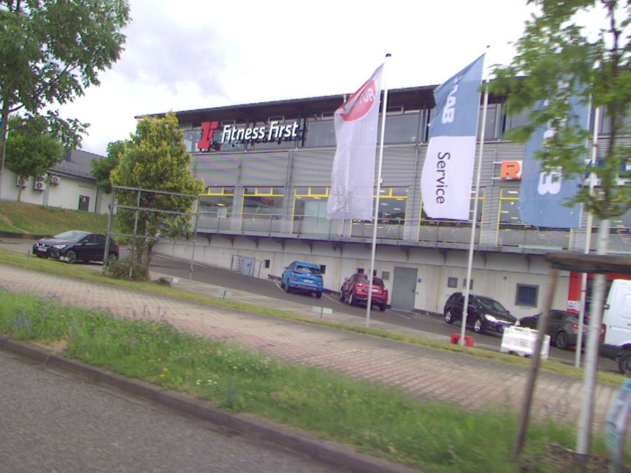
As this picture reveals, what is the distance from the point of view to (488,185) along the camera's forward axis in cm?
2719

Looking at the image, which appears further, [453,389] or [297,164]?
[297,164]

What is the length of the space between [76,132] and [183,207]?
852 centimetres

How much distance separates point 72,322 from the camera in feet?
22.2

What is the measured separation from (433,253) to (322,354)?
66.5 ft

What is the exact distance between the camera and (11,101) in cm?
944

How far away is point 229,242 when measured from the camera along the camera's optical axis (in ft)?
118

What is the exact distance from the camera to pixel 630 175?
4.70 metres

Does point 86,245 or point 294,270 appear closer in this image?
point 86,245

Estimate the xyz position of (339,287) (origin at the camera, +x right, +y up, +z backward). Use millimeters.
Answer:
(1388, -2836, -31244)

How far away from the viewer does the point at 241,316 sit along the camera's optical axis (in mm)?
12873

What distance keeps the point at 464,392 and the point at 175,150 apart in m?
14.8

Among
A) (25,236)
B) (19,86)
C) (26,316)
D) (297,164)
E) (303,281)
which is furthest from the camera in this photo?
(25,236)

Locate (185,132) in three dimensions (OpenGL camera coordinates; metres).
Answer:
(-4.66, 3.57, -19.98)

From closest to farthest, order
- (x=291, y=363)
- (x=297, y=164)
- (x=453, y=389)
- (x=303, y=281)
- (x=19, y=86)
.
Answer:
1. (x=291, y=363)
2. (x=453, y=389)
3. (x=19, y=86)
4. (x=303, y=281)
5. (x=297, y=164)

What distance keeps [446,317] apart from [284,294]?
7.71 meters

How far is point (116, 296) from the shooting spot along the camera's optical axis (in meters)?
14.0

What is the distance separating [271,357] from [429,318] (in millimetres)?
18981

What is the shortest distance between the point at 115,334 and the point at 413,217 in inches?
909

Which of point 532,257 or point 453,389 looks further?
point 532,257

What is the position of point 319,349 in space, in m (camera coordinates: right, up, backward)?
(0.07, -1.91, -9.45)

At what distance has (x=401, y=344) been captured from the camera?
11.2m

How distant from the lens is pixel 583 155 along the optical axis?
14.7 feet
